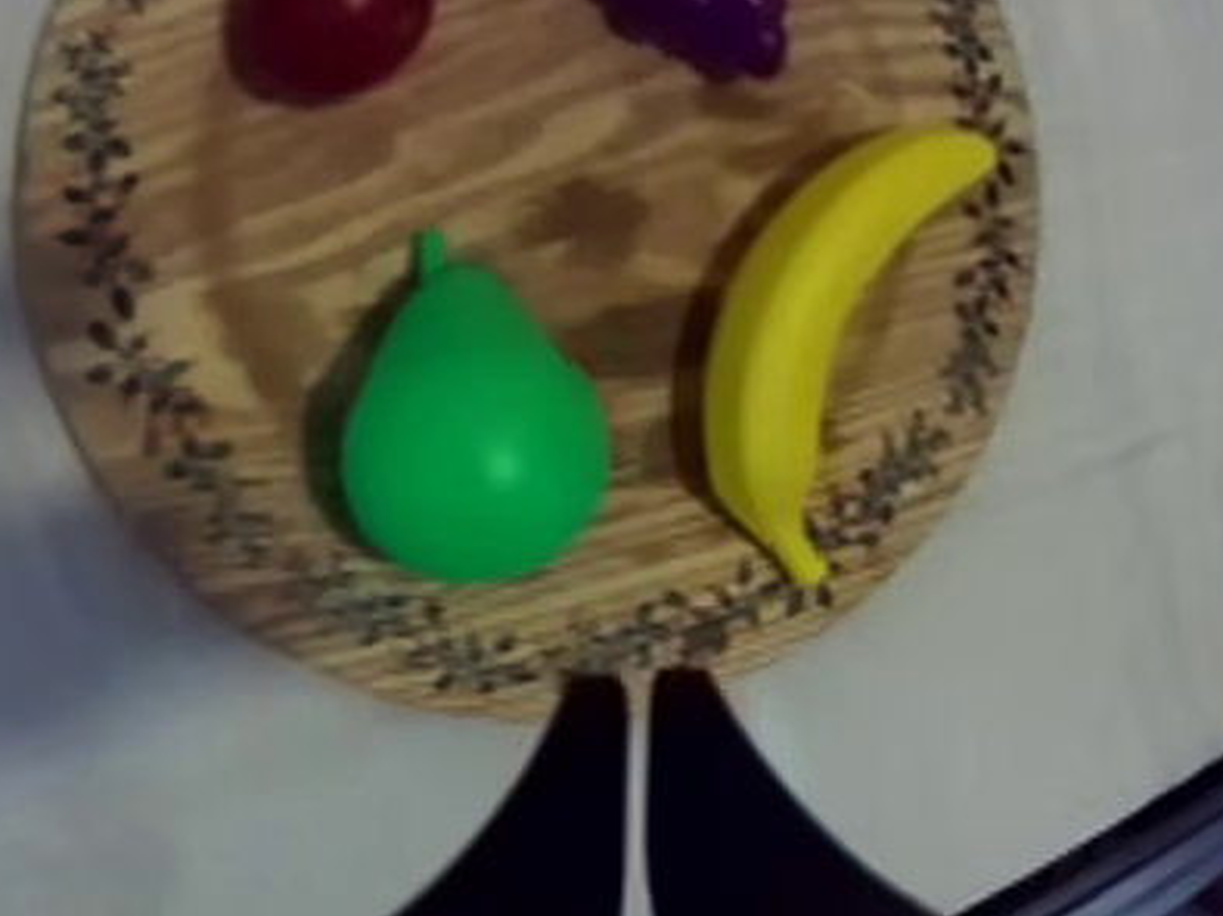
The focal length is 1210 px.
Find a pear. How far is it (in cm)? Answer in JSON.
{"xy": [473, 445], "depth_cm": 30.0}
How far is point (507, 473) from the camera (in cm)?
30.1
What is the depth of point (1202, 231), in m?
0.44
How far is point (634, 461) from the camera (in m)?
0.37
